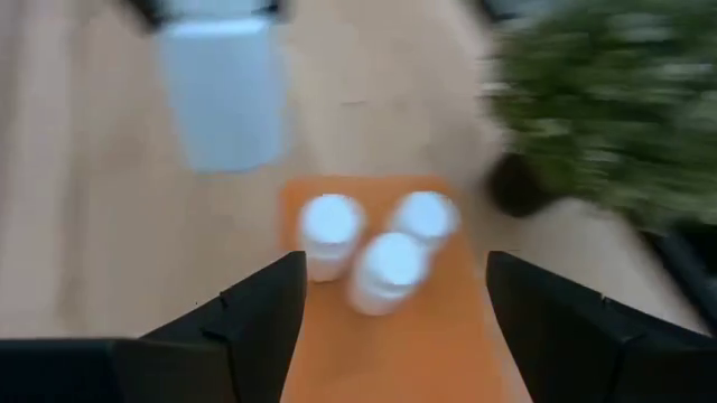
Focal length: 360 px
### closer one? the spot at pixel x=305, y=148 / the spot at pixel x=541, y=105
spot at pixel x=541, y=105

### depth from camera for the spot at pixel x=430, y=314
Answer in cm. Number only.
28.4

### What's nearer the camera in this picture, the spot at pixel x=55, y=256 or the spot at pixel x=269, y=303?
spot at pixel x=269, y=303

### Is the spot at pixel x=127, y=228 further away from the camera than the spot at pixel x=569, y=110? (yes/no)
yes

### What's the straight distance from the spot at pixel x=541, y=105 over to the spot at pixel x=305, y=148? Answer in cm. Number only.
19.9

